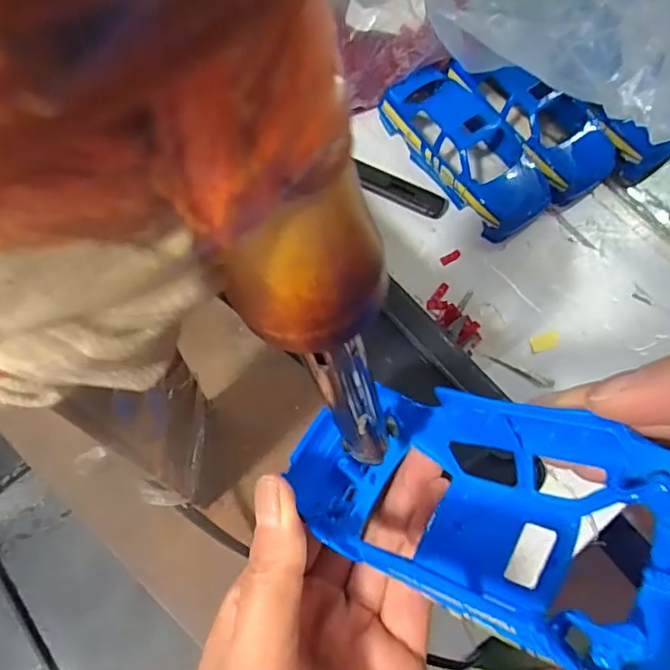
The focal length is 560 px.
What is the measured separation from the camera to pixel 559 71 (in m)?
0.291

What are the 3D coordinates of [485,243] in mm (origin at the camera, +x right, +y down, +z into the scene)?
(98, -60, 368)

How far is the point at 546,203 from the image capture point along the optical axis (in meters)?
0.369

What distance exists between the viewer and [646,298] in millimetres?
357

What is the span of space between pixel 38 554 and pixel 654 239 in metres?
0.390

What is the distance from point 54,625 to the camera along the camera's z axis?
217 millimetres

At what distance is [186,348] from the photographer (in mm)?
237

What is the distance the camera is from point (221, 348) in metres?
0.241

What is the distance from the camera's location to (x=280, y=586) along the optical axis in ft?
0.505

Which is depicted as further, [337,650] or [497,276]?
[497,276]

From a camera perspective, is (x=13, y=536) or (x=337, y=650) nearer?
(x=337, y=650)

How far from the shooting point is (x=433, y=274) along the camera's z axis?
0.364 meters

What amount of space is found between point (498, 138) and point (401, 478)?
0.282 meters

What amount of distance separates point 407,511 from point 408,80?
303 mm

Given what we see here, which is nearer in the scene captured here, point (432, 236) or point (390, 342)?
point (390, 342)

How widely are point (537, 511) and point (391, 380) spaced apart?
0.315 ft

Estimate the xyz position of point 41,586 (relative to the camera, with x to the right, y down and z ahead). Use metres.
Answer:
(-0.116, 0.100, 0.223)

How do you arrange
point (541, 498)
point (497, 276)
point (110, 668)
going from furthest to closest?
point (497, 276) > point (110, 668) > point (541, 498)

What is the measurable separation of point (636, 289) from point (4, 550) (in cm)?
37.0

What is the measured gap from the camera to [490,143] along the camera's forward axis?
39.5 cm

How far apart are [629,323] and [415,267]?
0.137 meters

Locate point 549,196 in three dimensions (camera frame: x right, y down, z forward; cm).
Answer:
(14.0, -9.1, 36.9)

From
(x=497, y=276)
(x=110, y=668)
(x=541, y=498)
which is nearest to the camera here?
(x=541, y=498)
